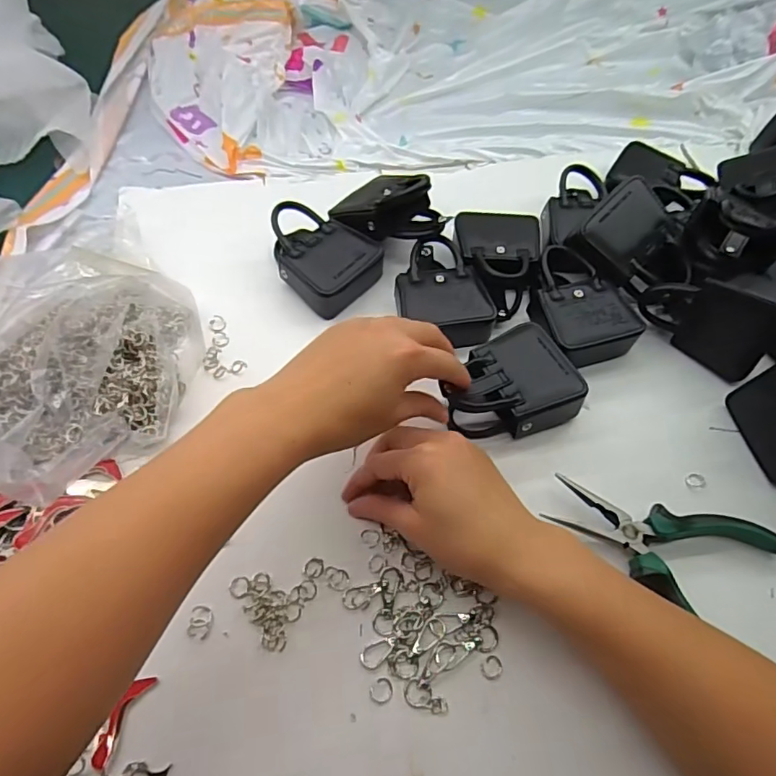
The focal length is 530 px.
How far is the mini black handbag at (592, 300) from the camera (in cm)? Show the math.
Endpoints: (541, 258), (629, 350)
Physical size ≈ 10.7 cm
Size in pixels = √((629 - 541)² + (350 - 258)²) = 127 px
Depth = focal length · physical size / size in pixels = 530 · 10.7 / 127 = 44.7 cm
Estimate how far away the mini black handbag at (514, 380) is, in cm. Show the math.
Endpoints: (448, 426), (570, 361)
Physical size ≈ 10.4 cm
Size in pixels = √((570 - 448)² + (426 - 361)²) = 138 px
Depth = focal length · physical size / size in pixels = 530 · 10.4 / 138 = 39.9 cm
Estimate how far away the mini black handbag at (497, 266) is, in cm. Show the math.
Endpoints: (498, 213), (499, 321)
Physical size ≈ 9.5 cm
Size in pixels = √((499 - 498)² + (321 - 213)²) = 108 px
Depth = focal length · physical size / size in pixels = 530 · 9.5 / 108 = 46.6 cm
